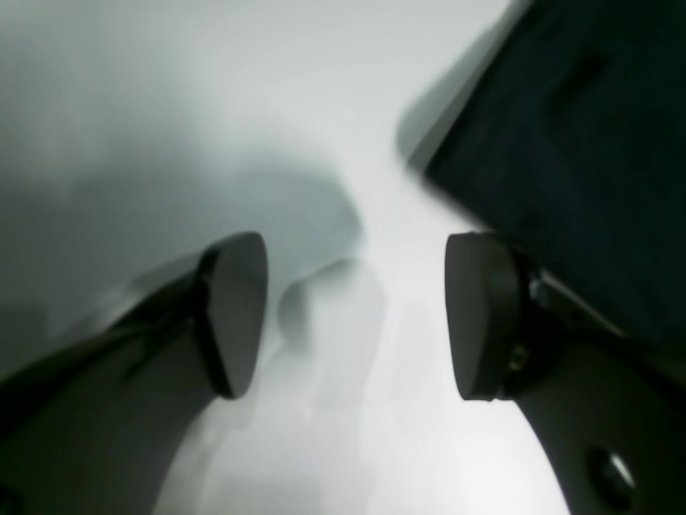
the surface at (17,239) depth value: 133mm
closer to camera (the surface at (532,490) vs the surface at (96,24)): the surface at (96,24)
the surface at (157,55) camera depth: 146mm
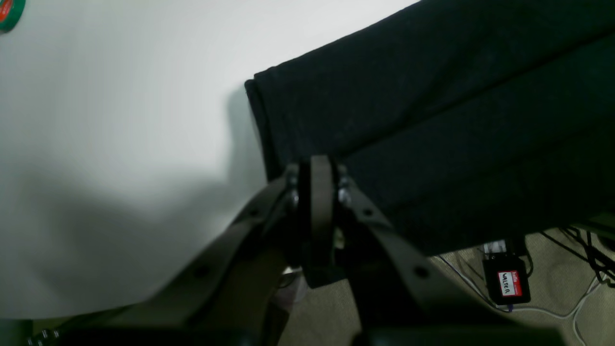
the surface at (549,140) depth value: 204mm
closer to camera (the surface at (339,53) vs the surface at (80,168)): the surface at (339,53)
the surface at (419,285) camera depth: 58mm
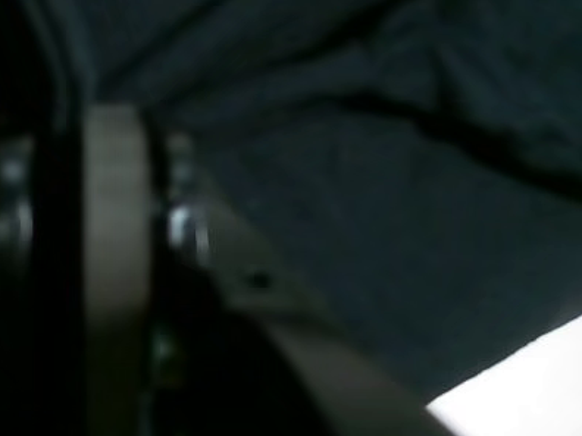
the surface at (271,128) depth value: 183mm
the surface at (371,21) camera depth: 194mm
